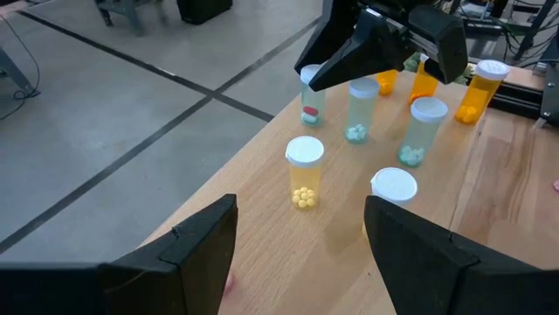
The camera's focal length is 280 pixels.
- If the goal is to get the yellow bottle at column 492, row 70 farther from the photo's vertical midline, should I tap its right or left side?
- Left.
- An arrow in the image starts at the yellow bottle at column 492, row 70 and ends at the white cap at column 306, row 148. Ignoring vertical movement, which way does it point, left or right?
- Left.
